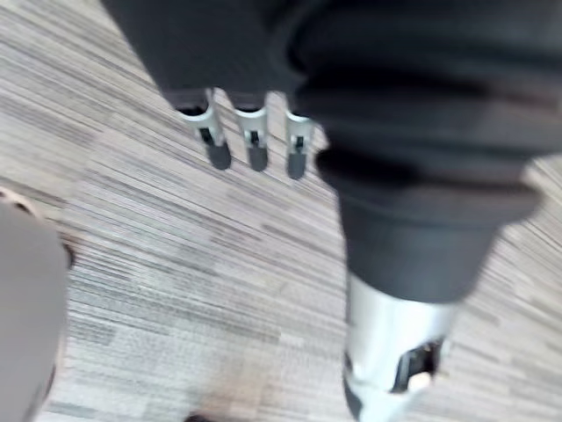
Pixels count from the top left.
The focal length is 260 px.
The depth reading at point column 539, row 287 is 99 cm.
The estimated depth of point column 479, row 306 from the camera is 84 cm.
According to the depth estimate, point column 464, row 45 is 8 cm from the camera.
